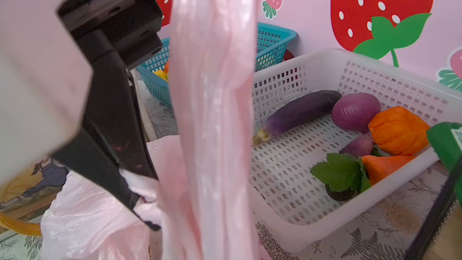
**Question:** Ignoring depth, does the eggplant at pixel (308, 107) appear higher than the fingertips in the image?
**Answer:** yes

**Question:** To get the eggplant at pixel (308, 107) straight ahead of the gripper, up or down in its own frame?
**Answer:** down

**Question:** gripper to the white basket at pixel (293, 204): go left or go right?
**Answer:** right

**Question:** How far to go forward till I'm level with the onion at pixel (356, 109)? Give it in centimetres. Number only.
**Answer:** 30.3

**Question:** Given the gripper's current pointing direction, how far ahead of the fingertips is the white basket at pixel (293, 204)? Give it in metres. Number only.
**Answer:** 0.194

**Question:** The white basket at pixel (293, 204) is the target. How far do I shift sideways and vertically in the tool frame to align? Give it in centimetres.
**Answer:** right by 14.1; down by 20.8

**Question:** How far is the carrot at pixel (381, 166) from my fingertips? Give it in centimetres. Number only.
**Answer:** 32.9

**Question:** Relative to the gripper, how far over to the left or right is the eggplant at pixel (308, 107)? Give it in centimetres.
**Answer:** right by 21.4

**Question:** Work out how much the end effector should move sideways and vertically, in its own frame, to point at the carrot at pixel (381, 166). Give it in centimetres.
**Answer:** right by 23.7; down by 13.5

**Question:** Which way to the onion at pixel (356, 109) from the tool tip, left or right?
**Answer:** right

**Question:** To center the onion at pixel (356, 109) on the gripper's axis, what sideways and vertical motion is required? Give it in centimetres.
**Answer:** right by 27.1; down by 12.7

